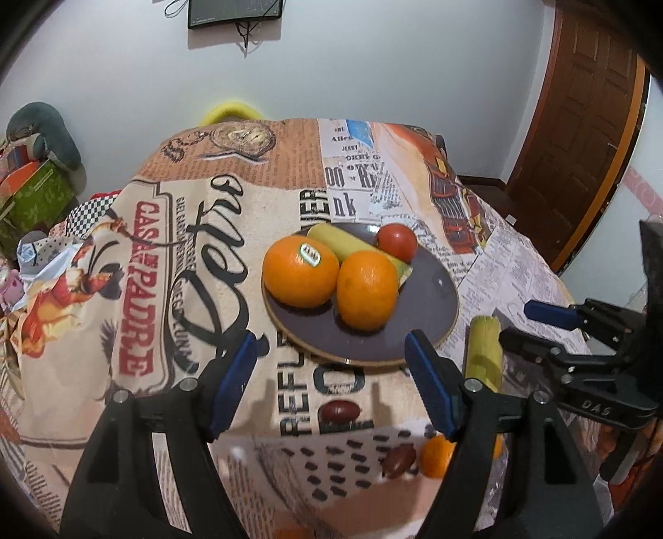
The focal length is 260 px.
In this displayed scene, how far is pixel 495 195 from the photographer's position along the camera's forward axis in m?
1.723

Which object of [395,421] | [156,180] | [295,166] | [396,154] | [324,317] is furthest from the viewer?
[396,154]

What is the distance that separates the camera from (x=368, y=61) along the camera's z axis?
0.939 metres

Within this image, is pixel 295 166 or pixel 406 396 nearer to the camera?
pixel 406 396

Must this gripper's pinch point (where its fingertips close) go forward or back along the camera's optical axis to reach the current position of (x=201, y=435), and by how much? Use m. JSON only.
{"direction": "back", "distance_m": 0.078}

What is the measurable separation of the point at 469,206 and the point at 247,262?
1.195 ft

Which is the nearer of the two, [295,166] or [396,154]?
[295,166]

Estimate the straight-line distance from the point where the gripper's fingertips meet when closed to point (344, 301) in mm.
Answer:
61

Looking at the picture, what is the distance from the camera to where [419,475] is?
132 millimetres

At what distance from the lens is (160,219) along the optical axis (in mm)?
285

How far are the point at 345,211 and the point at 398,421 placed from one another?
10.95 inches

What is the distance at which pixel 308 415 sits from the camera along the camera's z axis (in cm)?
16.6

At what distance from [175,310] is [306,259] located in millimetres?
132

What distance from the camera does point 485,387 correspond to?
0.222 ft

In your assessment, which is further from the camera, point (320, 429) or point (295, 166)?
point (295, 166)

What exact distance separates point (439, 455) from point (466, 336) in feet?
0.430

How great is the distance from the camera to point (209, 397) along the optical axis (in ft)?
0.217

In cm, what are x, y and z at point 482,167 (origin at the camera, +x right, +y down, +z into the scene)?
(119.5, -79.7, 167.2)

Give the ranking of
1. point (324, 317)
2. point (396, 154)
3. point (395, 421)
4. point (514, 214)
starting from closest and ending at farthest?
point (395, 421) < point (324, 317) < point (396, 154) < point (514, 214)

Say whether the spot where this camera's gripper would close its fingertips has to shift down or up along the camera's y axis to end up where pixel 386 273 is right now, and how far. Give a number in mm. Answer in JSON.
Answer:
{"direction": "up", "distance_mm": 30}

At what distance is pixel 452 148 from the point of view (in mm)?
1471

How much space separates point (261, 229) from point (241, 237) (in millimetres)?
31

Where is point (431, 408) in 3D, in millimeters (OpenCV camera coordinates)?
(34, 49, 74)

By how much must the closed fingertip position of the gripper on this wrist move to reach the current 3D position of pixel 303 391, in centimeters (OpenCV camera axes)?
(-2.2, 6.1, 4.8)

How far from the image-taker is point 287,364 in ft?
0.630

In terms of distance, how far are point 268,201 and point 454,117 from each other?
1.538 meters

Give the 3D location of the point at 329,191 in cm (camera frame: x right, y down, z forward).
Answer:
(-0.5, -11.6, 38.1)
